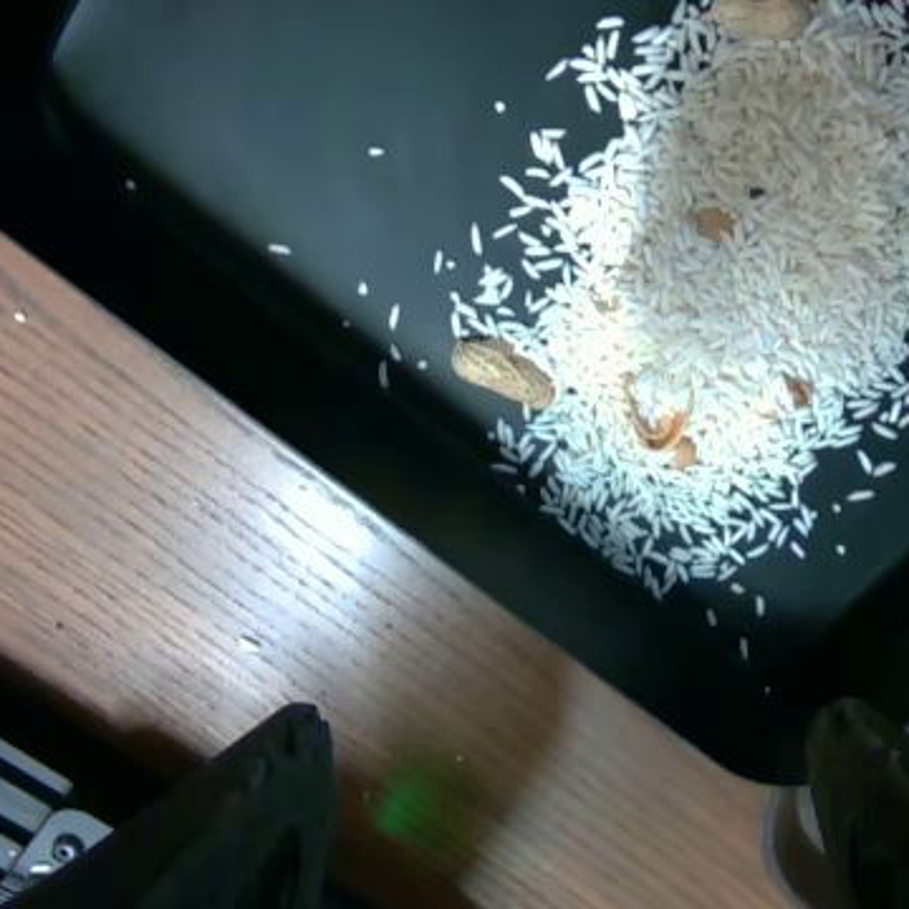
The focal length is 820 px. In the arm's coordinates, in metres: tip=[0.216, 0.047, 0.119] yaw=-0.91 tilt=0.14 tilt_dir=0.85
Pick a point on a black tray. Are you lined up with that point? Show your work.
Black tray: at (223, 102)
Where the gripper would land: (574, 432)
Offset right in the picture: about -0.086 m
Offset up in the picture: about 0.080 m
Picture right, in the arm's axes = (cos(yaw), sin(yaw)) = (cos(-0.91), sin(-0.91)) = (0.614, -0.790)
Picture up, in the arm's axes = (-sin(yaw), cos(yaw)) = (0.790, 0.614)
Move = offset right * picture right + offset up * picture up = -0.086 * (0.614, -0.790) + 0.080 * (0.790, 0.614) = (0.010, 0.117) m
New position = tip + move = (0.216, 0.047) + (0.010, 0.117) = (0.226, 0.164) m
Distance to move = sqrt(0.010^2 + 0.117^2) = 0.117 m
Lined up (within 0.02 m)? 0.117 >= 0.02, so no
